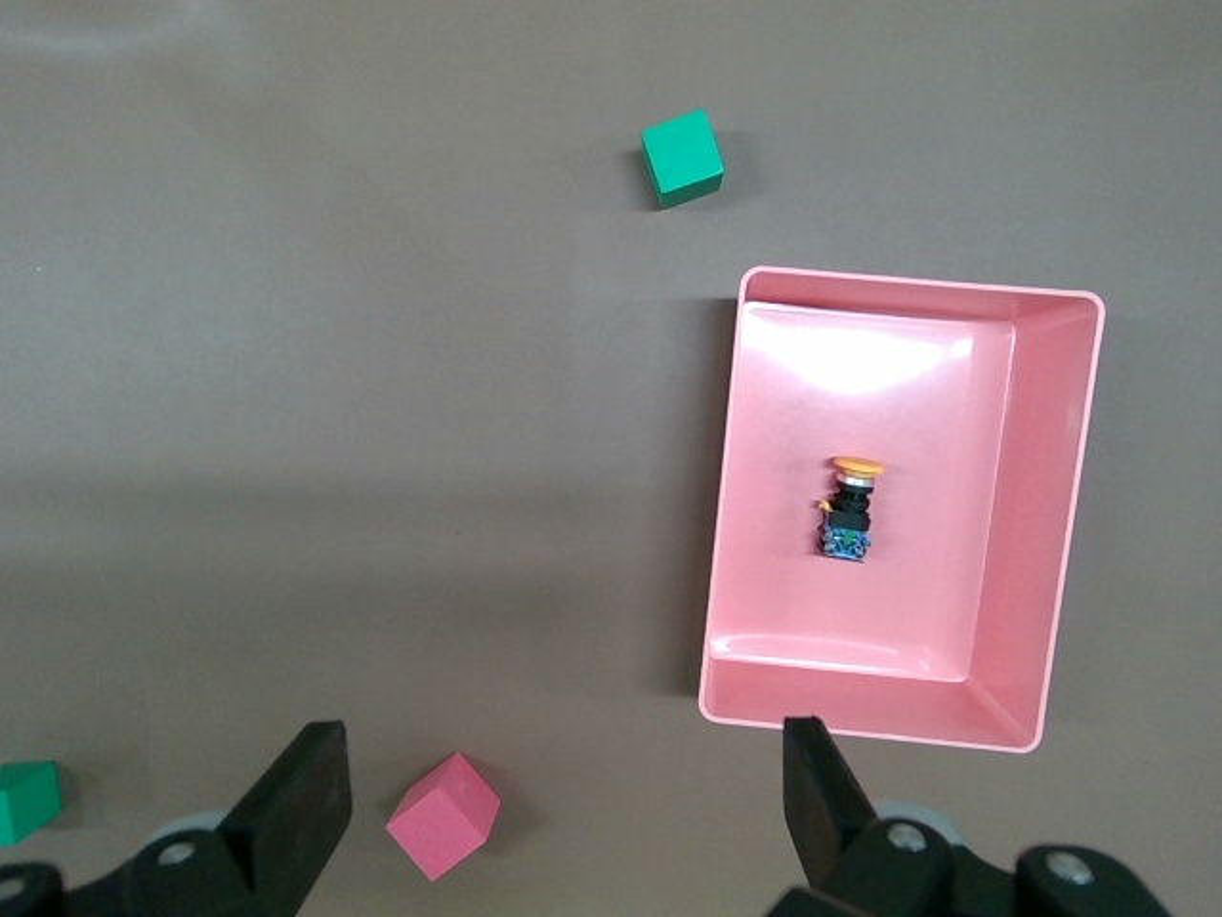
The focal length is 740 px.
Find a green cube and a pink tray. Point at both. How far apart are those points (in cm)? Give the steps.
Green cube: pixel (680, 144), depth ~ 53.9 cm
Pink tray: pixel (957, 383), depth ~ 58.5 cm
Difference in the image plane ~ 28.1 cm
Depth difference = 58.5 - 53.9 = 4.6 cm
Straight-line distance = sqrt(difference in the image plane**2 + depth difference**2) = sqrt(28.1**2 + 4.6**2) = 28.5 cm
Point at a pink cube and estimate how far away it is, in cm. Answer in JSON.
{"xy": [443, 820], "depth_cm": 58.9}
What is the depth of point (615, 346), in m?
0.60
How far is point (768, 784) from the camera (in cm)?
63.2
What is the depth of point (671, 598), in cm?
62.1
